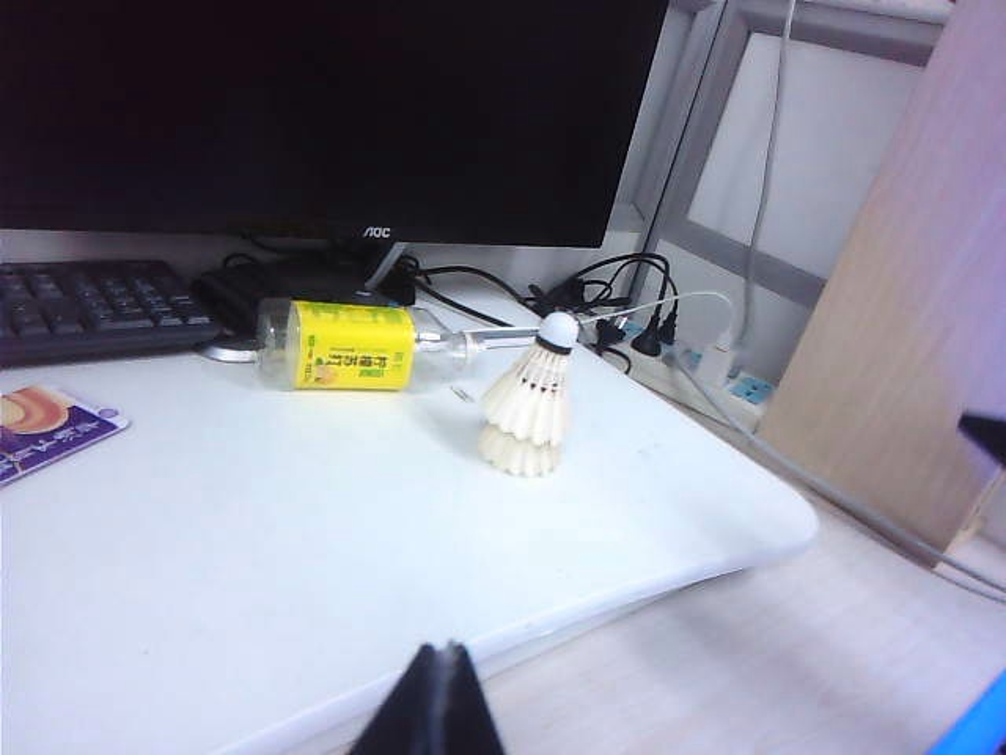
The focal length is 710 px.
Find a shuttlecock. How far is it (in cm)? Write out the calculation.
Pixel: (525, 408)
Edge pixels: (488, 388), (567, 397)
Size in pixels = sqrt((567 - 488)^2 + (397 - 388)^2) = 80 px
True size: about 5.5 cm
Depth = focal length * true size / size in pixels = 710 * 5.5 / 80 = 48.8 cm
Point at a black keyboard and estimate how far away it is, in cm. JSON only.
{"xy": [65, 310], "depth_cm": 48.4}
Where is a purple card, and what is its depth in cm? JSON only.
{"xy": [47, 425], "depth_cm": 41.0}
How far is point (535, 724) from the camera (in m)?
0.391
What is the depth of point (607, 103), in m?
0.686
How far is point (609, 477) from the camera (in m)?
0.524
